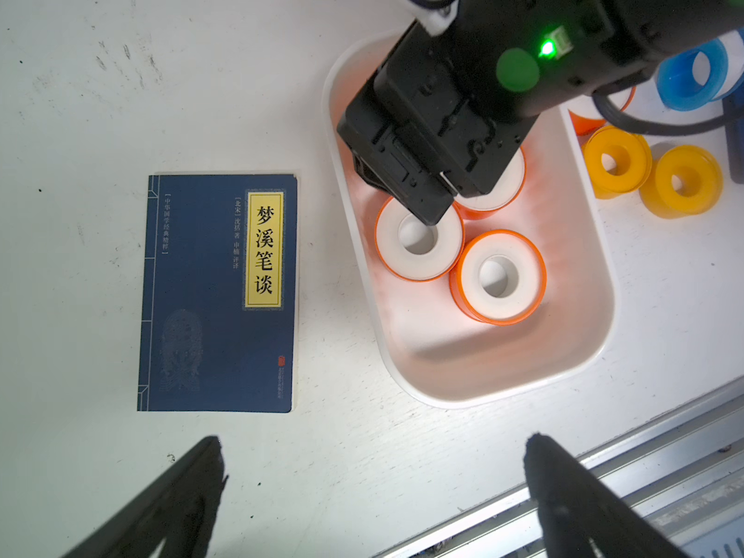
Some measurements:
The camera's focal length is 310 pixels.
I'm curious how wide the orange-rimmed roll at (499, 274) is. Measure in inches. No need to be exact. 3 inches
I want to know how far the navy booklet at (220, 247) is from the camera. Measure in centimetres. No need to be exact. 26 centimetres
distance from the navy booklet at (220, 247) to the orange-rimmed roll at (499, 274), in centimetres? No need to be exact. 24 centimetres
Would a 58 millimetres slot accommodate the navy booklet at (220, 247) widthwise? no
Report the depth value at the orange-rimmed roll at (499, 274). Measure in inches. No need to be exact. 11 inches
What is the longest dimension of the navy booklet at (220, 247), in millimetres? 183 millimetres
